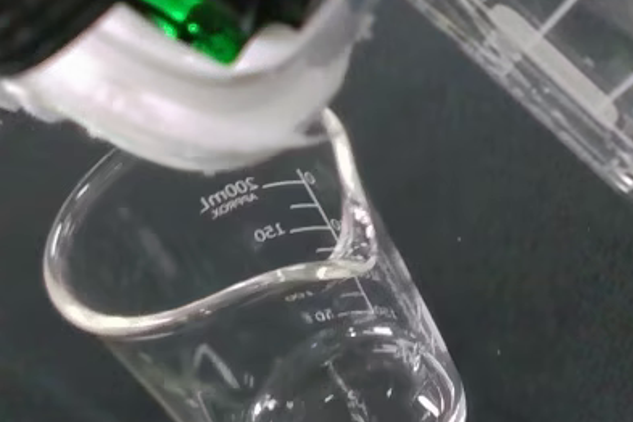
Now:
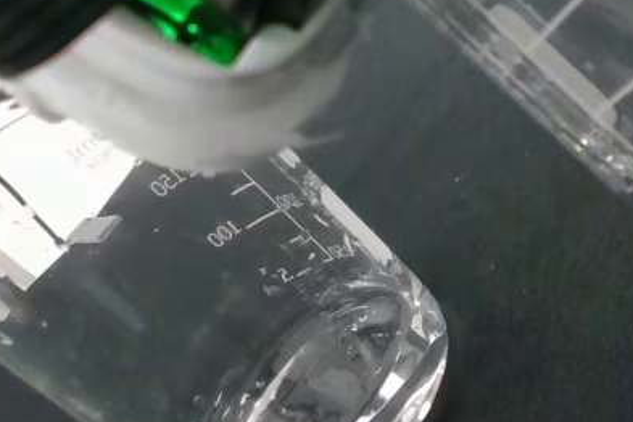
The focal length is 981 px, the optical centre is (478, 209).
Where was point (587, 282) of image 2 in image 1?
[586, 398]
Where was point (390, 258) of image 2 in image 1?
[439, 341]
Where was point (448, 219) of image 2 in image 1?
[452, 277]
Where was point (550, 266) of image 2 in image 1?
[552, 368]
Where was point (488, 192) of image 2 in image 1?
[490, 264]
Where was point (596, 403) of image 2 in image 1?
out of view
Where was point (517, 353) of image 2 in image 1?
out of view
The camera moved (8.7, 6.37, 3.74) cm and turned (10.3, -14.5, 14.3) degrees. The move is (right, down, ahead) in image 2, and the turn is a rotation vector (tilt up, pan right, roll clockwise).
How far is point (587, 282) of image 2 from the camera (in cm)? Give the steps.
Match in image 1: (586, 398)
Lens distortion: small
With the camera's turn undone = (586, 398) rotated by (-10.3, 14.5, -14.3) degrees = (936, 539)
Parallax in x = 936 - 587 = 349 px
Pixels from centre = 936 - 478 = 458 px
Depth = (focal length × move right - pixels from centre × move ahead) / parallax = (981 × 8.7 - 458 × 3.74) / 349 = (8534.7 - 1712.92) / 349 = 6821.78 / 349 = 19.5 cm
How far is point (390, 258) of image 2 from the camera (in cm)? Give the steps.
Match in image 1: (439, 341)
Lens distortion: small
With the camera's turn undone = (439, 341) rotated by (-10.3, 14.5, -14.3) degrees = (752, 506)
Parallax in x = 752 - 390 = 362 px
Pixels from centre = 752 - 478 = 274 px
Depth = (focal length × move right - pixels from centre × move ahead) / parallax = (981 × 8.7 - 274 × 3.74) / 362 = (8534.7 - 1024.76) / 362 = 7509.94 / 362 = 20.7 cm
